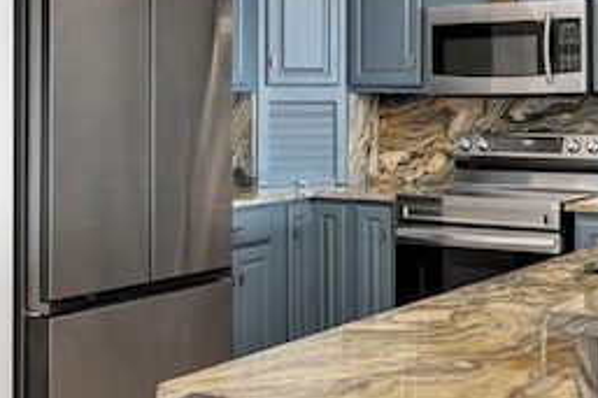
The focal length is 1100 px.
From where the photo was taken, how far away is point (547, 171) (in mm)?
4894

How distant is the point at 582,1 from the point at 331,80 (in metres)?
1.21

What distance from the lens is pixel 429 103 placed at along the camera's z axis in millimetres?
5305

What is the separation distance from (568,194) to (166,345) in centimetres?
189

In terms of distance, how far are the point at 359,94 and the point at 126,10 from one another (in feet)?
6.00

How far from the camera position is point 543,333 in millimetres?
1860

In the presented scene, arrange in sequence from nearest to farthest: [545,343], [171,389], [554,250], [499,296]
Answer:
[171,389], [545,343], [499,296], [554,250]

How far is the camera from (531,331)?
189 cm

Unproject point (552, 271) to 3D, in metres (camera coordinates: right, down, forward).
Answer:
(0.57, 0.16, 2.48)

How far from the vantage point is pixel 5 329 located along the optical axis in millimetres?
3410

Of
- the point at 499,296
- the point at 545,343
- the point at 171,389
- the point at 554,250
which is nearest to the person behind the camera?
the point at 171,389

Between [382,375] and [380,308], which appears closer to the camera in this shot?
[382,375]

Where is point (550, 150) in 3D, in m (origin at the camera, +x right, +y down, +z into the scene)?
(1.13, -0.22, 4.88)

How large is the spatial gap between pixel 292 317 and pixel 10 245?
1.70 metres

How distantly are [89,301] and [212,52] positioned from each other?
3.34ft

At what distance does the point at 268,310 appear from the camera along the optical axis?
4.71 metres

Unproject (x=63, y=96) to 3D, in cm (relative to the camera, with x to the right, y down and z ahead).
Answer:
(-72, -32, 342)

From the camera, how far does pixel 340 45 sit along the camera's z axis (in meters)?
5.08

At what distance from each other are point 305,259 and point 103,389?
1443 mm

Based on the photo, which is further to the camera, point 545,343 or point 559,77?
point 559,77

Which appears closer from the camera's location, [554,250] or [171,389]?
[171,389]

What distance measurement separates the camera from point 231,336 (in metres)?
4.17

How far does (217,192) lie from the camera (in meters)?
4.03
